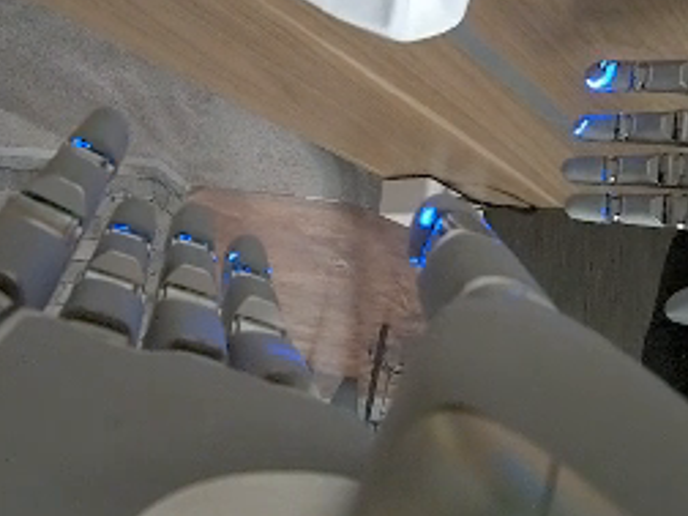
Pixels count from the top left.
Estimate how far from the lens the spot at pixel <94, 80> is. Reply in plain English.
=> Somewhere near 0.512 meters.
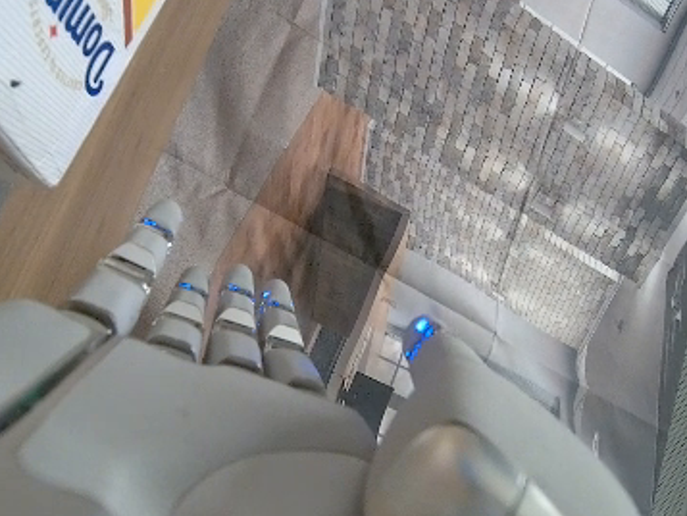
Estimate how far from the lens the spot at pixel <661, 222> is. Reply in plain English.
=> Somewhere near 0.720 meters.
